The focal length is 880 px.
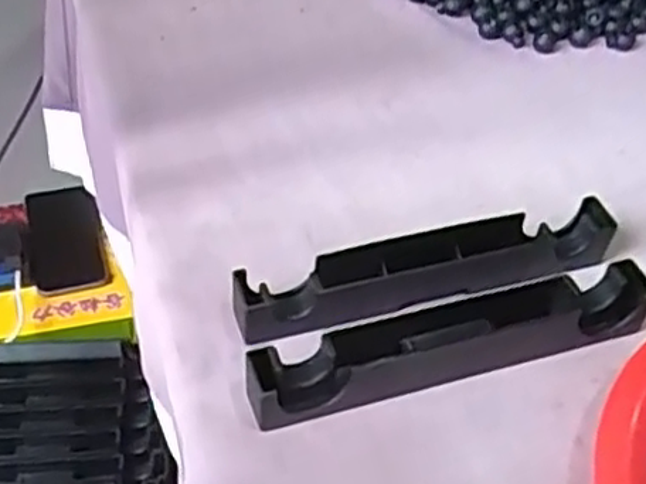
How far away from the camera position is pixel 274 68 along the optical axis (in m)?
0.60

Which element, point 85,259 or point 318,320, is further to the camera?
point 85,259

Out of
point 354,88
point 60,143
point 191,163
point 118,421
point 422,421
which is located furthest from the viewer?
point 60,143

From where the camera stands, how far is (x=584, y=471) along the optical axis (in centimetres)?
39.0

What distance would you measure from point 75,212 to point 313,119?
64.0 cm

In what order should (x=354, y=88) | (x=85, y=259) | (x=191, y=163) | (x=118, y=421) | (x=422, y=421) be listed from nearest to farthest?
1. (x=422, y=421)
2. (x=191, y=163)
3. (x=354, y=88)
4. (x=118, y=421)
5. (x=85, y=259)

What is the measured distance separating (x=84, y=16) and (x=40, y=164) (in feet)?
1.72

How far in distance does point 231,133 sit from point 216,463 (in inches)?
9.19

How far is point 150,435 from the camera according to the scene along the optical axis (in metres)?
0.77

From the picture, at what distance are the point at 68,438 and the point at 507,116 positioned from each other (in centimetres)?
45.0

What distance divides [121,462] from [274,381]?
1.344ft

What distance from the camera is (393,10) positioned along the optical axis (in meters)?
0.68

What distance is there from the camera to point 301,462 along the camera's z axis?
38.3 cm

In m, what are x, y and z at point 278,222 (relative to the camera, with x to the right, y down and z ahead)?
(-0.025, -0.011, 0.489)

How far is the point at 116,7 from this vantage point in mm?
637

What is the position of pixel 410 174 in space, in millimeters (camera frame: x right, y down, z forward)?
(52, -40, 525)

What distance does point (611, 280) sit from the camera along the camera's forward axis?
44.2cm

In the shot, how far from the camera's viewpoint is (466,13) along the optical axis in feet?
2.18

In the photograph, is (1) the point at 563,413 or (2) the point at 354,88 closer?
(1) the point at 563,413

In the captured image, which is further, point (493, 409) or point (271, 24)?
point (271, 24)

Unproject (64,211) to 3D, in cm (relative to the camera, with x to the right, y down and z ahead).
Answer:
(-33.1, -3.9, 111.7)

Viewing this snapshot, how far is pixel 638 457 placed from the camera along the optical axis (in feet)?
1.26

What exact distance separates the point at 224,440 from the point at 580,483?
0.506 ft
